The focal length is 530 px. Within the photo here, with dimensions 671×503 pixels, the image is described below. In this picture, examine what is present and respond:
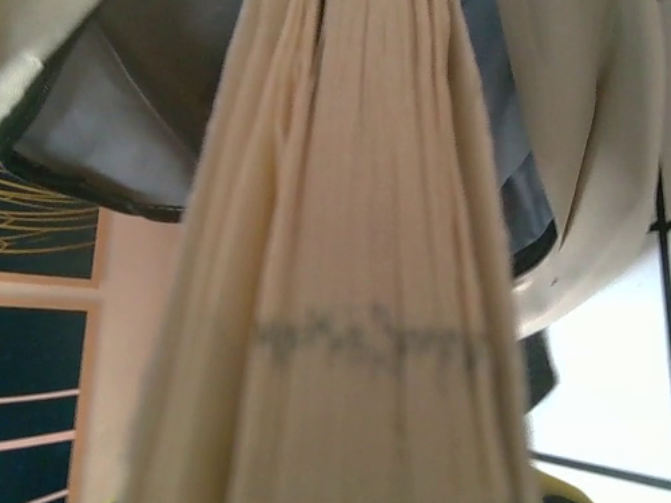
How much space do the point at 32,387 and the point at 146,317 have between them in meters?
0.163

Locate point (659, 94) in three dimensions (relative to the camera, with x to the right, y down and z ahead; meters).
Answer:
(0.134, -0.065, 0.217)

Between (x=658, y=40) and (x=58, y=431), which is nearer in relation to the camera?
(x=658, y=40)

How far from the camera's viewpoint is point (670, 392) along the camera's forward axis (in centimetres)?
20.5

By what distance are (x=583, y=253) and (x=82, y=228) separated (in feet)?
2.187

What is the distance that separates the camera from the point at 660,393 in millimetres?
208

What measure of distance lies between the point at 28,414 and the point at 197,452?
2.393ft

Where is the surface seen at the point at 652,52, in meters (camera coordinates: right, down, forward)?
(0.131, -0.082, 0.216)

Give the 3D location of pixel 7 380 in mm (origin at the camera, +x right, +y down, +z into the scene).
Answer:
(-411, 162, 653)

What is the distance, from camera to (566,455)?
237 millimetres

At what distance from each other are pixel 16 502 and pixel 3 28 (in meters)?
0.653

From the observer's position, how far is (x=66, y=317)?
27.36 inches

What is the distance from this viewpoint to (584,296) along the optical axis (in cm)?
23.8

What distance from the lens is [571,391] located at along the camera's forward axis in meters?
0.239

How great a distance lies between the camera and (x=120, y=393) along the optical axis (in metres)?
0.719

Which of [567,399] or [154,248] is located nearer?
[567,399]

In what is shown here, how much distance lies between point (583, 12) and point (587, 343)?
0.143 metres

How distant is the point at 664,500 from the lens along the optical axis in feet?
0.663

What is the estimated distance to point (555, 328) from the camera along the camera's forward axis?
0.817 ft

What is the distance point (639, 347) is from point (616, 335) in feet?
0.034
